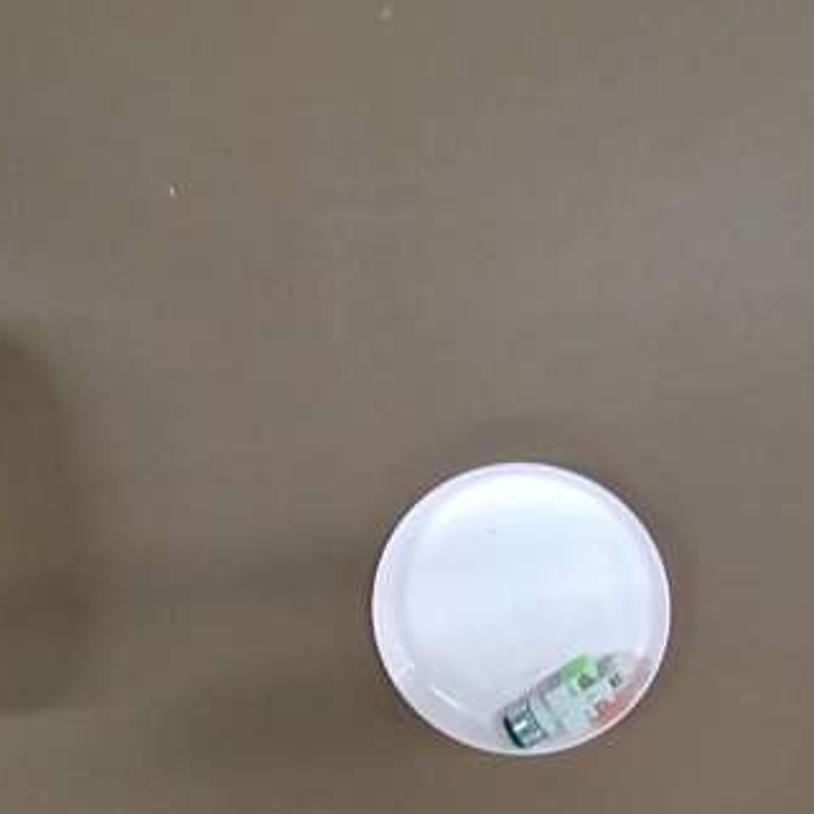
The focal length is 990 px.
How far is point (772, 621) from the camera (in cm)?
61.9
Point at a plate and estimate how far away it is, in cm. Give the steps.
Position in the image: (522, 586)
Endpoints: (372, 609), (670, 609)
Span in pixels = 670 - 372 = 298 px
Actual span ≈ 18.6 cm
Distance from the camera = focal length × actual span / span in pixels = 990 × 18.6 / 298 = 61.8 cm
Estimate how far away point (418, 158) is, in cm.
59.0
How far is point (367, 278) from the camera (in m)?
0.603
